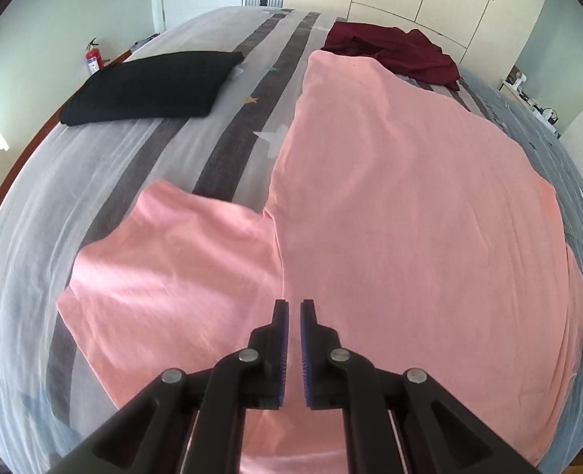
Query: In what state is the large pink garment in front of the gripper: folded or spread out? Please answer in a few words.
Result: Spread out
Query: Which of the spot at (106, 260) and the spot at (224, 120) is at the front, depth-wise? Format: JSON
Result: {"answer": "spot at (106, 260)"}
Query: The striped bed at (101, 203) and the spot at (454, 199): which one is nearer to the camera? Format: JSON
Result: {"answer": "striped bed at (101, 203)"}
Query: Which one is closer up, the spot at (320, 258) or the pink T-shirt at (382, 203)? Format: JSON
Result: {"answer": "spot at (320, 258)"}
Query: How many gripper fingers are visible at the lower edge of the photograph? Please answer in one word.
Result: Two
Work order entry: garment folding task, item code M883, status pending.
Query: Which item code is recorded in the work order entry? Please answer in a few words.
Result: Item code M883
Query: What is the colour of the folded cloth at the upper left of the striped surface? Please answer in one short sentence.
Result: The folded cloth is black.
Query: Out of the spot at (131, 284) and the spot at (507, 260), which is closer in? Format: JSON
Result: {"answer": "spot at (131, 284)"}
